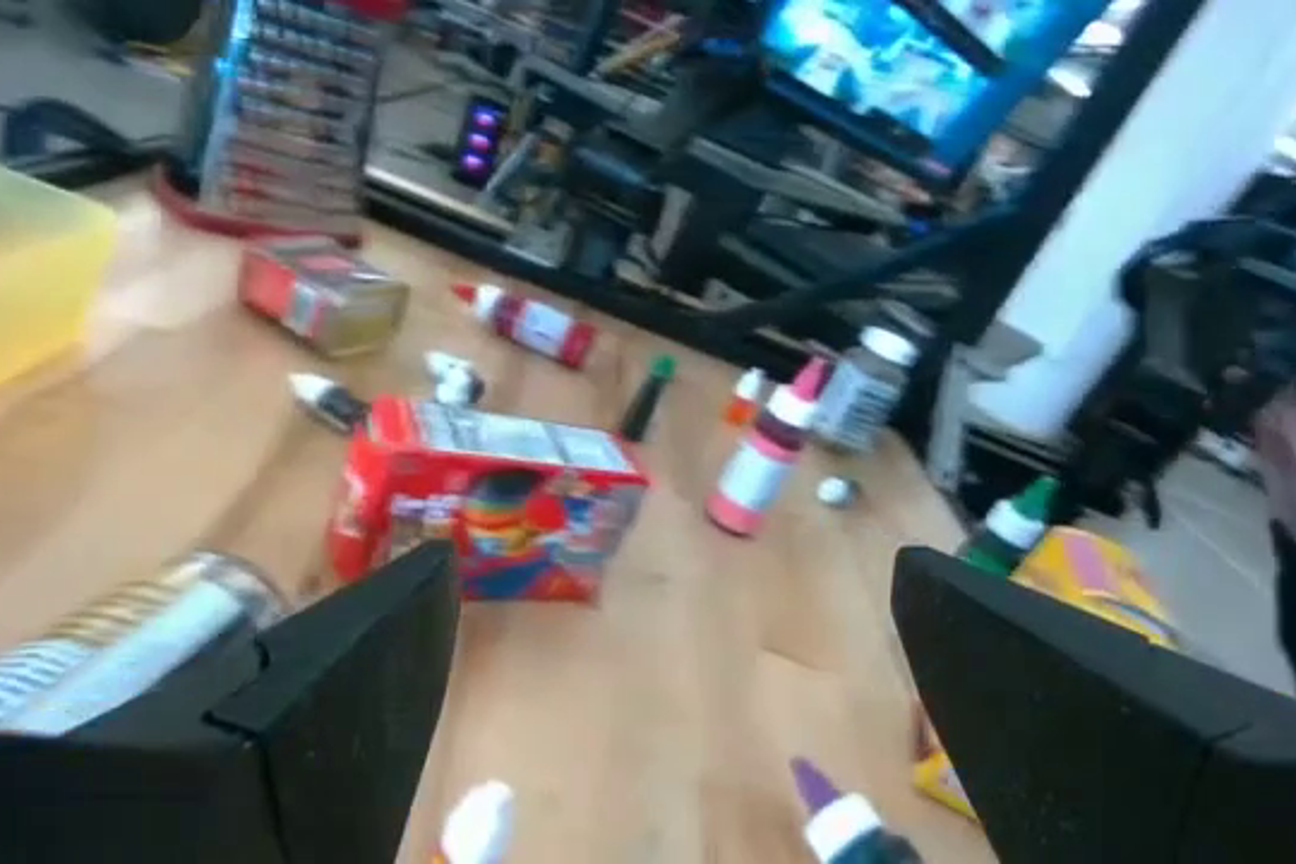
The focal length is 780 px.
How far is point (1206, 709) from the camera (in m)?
0.062
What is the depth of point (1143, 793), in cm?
6.4
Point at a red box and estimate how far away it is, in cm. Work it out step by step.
Position in the image: (524, 488)
Opposite edges: (342, 483), (626, 530)
Apparent size = √((626 - 342)² + (530 - 483)²) = 288 px
Actual size ≈ 11.6 cm
Depth = focal length × actual size / apparent size = 780 × 11.6 / 288 = 31.4 cm
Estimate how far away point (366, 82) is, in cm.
53.0
